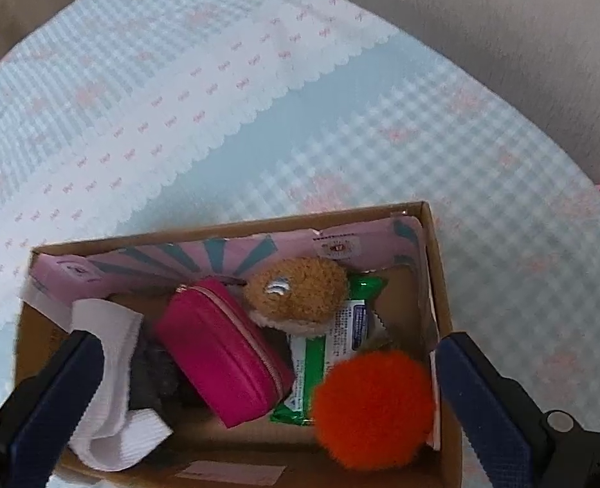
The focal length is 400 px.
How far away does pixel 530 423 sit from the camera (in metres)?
0.071

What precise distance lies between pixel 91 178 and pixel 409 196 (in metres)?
0.361

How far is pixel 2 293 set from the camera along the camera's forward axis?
400mm

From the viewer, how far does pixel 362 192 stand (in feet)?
1.134

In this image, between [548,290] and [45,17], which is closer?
[548,290]

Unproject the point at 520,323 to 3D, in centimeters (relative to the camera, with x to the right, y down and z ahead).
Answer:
(17.9, 6.5, 27.9)

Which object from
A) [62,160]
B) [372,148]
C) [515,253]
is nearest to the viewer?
[515,253]

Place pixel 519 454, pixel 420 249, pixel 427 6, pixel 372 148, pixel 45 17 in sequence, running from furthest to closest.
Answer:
pixel 45 17, pixel 427 6, pixel 372 148, pixel 420 249, pixel 519 454

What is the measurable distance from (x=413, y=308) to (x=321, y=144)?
178mm

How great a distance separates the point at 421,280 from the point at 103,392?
23.1 centimetres

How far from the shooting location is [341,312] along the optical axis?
0.268m

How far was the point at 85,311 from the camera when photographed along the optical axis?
10.90 inches

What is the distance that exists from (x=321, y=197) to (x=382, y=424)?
210 millimetres

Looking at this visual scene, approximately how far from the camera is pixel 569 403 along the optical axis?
0.806 feet

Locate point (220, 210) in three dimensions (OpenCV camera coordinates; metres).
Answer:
(-0.076, -0.031, 0.370)

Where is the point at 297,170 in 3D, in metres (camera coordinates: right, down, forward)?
(-0.002, -0.069, 0.366)

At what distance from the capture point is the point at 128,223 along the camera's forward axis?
391mm

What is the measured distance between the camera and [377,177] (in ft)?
1.146

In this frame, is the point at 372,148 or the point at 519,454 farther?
the point at 372,148

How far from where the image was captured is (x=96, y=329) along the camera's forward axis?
26.6 centimetres

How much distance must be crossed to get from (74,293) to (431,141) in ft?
1.195

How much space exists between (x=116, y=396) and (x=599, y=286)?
394 millimetres

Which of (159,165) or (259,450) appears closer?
(259,450)
